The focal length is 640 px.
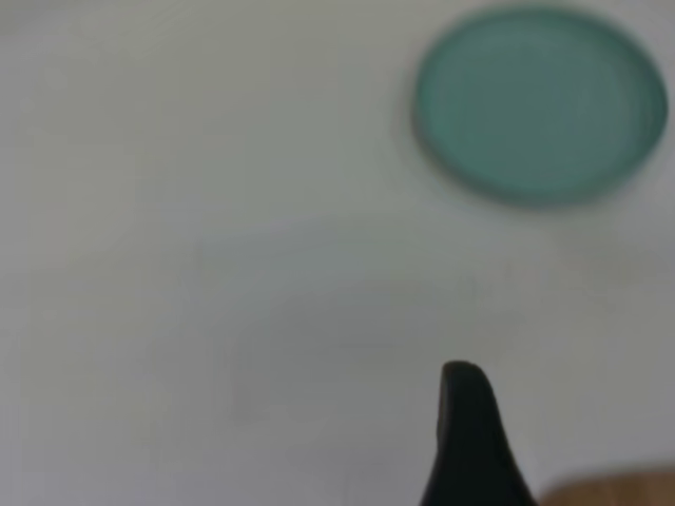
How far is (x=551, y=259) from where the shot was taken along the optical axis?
0.479 m

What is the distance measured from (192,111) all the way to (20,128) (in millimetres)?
152

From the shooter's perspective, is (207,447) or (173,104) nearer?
(207,447)

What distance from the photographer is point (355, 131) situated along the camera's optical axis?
548mm

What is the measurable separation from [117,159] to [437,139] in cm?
26.9

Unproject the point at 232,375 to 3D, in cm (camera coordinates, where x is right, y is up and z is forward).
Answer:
(-7.9, -8.1, 45.4)

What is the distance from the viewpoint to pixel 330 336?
463 millimetres

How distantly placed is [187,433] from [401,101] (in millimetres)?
322

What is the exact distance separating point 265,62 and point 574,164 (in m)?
0.285

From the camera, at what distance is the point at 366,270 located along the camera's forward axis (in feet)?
1.595

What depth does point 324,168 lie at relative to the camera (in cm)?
53.3

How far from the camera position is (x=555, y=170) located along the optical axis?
51.3cm

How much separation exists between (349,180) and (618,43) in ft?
0.865

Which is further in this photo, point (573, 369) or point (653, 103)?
point (653, 103)

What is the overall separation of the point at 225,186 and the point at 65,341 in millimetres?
169

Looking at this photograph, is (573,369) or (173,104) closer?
(573,369)

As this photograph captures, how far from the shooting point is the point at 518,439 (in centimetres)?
42.1

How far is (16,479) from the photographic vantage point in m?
0.432

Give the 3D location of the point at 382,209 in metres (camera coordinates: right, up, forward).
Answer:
(0.030, 0.041, 0.510)

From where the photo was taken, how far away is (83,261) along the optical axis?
0.507 meters

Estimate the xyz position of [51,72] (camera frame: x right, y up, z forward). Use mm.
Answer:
(-271, 175, 603)
